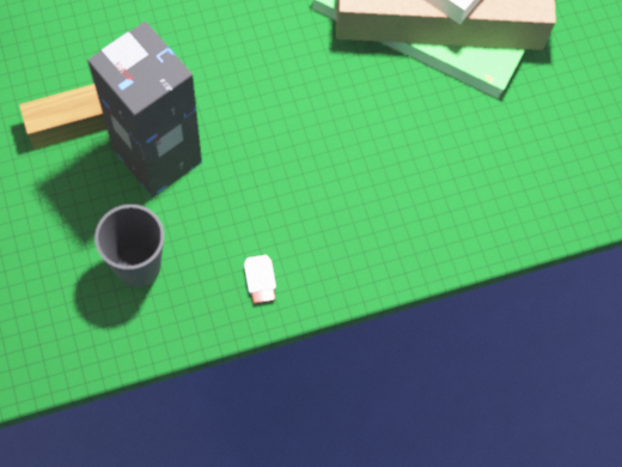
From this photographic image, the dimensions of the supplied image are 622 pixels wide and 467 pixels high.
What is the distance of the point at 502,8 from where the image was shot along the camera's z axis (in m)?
1.213

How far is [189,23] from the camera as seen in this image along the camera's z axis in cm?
128.6

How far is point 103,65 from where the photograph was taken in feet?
3.400

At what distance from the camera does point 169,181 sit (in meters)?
1.203

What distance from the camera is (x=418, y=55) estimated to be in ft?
4.183

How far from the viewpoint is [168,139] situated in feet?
3.657

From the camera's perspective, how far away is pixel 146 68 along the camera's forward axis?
1037mm

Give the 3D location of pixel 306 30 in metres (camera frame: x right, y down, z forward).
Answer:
(-0.005, -0.233, 1.290)

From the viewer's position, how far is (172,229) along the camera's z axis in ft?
3.931

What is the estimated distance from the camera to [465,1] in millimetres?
1177
